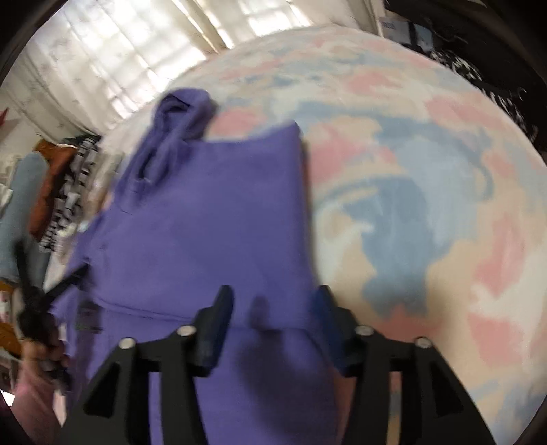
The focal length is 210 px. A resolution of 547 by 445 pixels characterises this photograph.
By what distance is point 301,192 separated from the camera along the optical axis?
0.560ft

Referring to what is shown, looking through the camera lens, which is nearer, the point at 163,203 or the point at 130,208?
the point at 163,203

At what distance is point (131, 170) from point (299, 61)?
429 mm

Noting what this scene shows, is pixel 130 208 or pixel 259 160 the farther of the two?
pixel 130 208

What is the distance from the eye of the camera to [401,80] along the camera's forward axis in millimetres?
211

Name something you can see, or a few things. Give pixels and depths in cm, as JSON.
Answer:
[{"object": "bed", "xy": [427, 171], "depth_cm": 14.7}]

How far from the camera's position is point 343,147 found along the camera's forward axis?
193mm

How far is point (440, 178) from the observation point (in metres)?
0.139

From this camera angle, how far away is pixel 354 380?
107 millimetres

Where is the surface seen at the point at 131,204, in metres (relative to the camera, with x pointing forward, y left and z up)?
(0.303, 0.245, 0.058)

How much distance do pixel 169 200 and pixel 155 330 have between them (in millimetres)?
157

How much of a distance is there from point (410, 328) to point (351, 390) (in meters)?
0.056

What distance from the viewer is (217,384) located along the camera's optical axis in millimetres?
125

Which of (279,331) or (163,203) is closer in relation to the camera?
(279,331)

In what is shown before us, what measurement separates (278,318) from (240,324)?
30mm

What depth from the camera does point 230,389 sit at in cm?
12.0

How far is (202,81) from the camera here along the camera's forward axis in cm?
49.7

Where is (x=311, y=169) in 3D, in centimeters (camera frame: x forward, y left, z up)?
(19.3, -3.7, 6.6)
